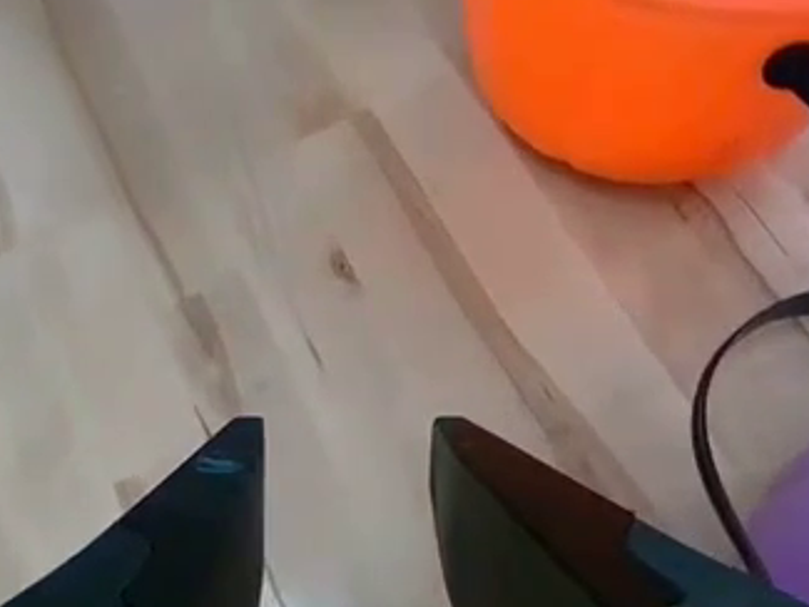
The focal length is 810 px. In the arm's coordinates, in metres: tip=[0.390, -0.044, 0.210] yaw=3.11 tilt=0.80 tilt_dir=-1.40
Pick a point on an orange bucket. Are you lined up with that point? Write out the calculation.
Orange bucket: pixel (668, 6)
Where the gripper would land, going straight down: (435, 601)
Error right in the picture ≈ 0.079 m
Error up in the picture ≈ 0.143 m
Picture right, in the arm's axes = (cos(yaw), sin(yaw)) = (cos(3.11), sin(3.11)) = (-1.000, 0.032)
Picture up, in the arm's axes = (-sin(yaw), cos(yaw)) = (-0.032, -1.000)
Move = error right * picture right + error up * picture up = 0.079 * (-1.000, 0.032) + 0.143 * (-0.032, -1.000) = (-0.084, -0.140) m
Target = tip + move = (0.390, -0.044) + (-0.084, -0.140) = (0.306, -0.184) m
Length of the move = sqrt((-0.084)^2 + (-0.140)^2) = 0.163 m
Lined up (within 0.02 m)? 0.163 >= 0.02, so no
